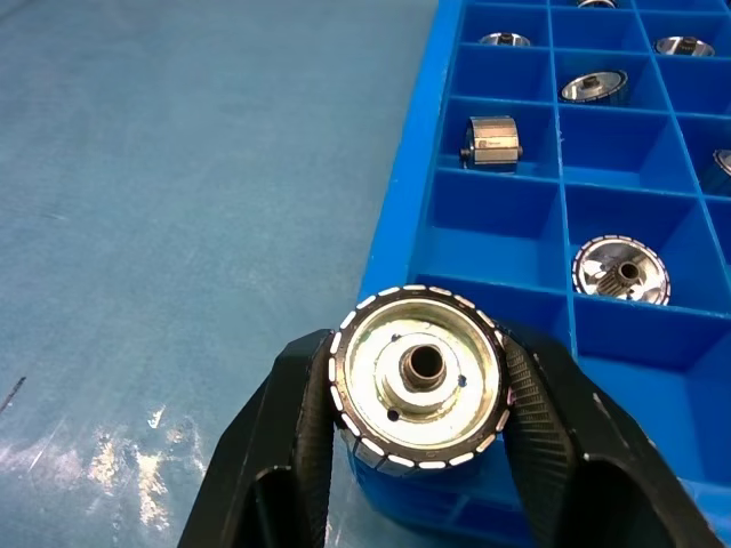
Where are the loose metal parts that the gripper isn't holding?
They are in the compartments of the blue tray.
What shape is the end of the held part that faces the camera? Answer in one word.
Round
Along the camera's viewing axis, how much farther is point (327, 203) than the blue tray at (520, 230)? Use inches. Digits only.
1.2
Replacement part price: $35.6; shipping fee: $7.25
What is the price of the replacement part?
$35.6
Of point (247, 239) and point (611, 218), which lies nearer to the camera?
point (611, 218)
Would point (478, 311) be more than 7 in from the camera in this shot? Return a boolean.
false
distance point (592, 280) and the blue tray at (520, 230)
Use inches. Digits only.
1.7
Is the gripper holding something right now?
Yes, a metal part.
